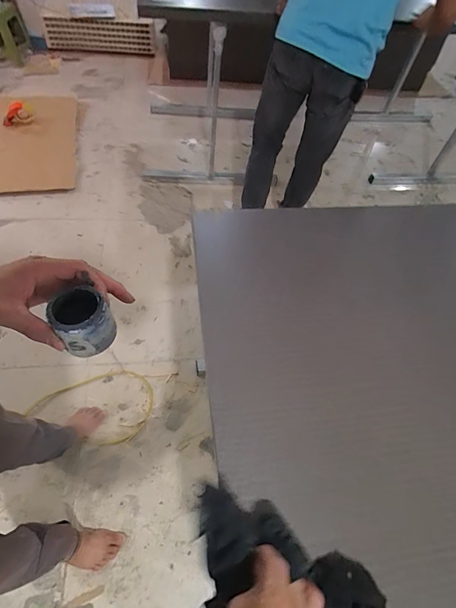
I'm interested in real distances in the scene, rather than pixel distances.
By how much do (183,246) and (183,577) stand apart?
133.3 centimetres

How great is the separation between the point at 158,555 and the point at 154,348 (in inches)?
28.08

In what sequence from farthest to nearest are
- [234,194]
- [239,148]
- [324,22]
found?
[239,148] → [234,194] → [324,22]

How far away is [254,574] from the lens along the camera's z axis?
362 mm

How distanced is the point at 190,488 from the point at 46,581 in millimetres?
474

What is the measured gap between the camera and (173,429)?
4.137 feet

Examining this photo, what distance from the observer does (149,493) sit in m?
1.142

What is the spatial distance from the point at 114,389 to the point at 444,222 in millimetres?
1217

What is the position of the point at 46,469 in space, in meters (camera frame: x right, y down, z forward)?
(-0.616, 0.560, 1.150)

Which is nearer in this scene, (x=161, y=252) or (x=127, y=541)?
(x=127, y=541)

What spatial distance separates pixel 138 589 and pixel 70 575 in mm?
207

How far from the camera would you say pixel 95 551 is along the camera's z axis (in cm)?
102.4

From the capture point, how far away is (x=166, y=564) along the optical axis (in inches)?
41.24

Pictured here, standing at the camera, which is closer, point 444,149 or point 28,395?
point 28,395

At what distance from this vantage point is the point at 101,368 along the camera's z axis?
54.08 inches

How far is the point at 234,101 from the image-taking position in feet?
7.745

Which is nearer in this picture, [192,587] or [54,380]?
[192,587]

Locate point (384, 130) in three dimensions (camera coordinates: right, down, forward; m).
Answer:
(1.137, -1.263, 2.470)

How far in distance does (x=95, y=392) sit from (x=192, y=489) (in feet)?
1.658

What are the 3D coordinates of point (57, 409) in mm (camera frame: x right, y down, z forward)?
(-628, 386, 1246)

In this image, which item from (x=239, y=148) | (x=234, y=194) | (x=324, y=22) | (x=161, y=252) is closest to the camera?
(x=324, y=22)

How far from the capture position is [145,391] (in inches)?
51.97

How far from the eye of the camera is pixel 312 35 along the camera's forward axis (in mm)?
1137
